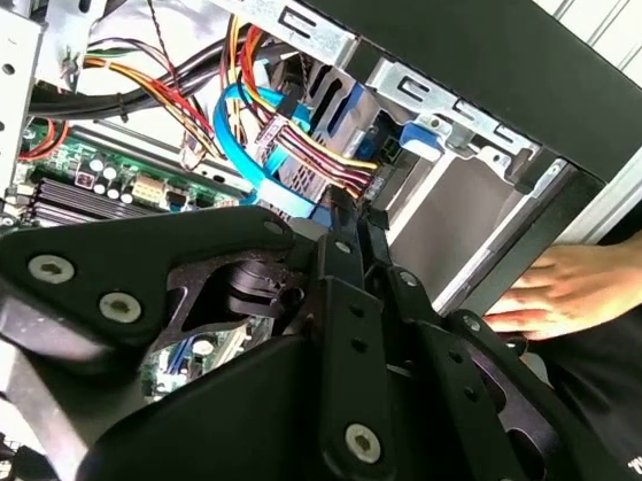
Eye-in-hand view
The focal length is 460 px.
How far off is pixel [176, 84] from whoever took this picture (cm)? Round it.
Pixel [176, 84] sits about 25 centimeters away.
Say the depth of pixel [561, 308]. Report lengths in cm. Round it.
Around 45 centimeters.
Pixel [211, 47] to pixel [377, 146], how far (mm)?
I'd say 113 millimeters.
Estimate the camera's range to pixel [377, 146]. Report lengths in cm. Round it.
That's 20 centimeters.
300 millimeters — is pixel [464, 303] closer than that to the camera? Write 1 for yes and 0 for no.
1
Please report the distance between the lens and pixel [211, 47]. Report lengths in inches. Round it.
Depth: 10 inches.
